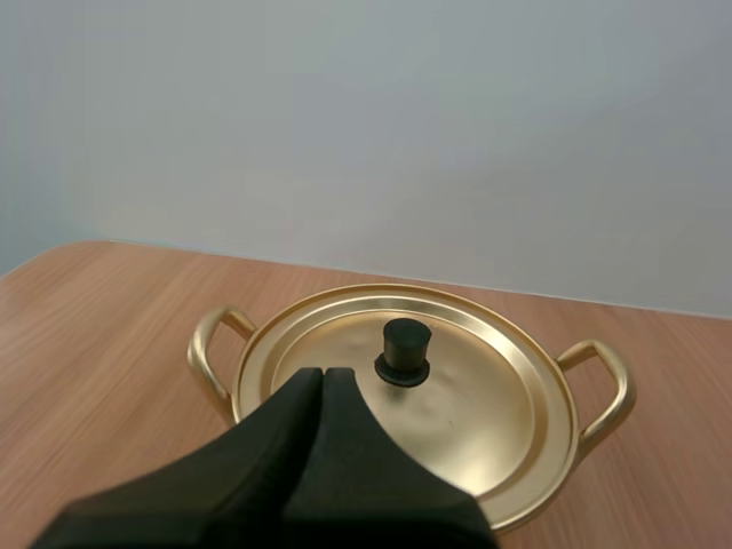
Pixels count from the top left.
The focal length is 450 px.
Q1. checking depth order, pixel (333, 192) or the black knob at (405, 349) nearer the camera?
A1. The black knob at (405, 349) is closest.

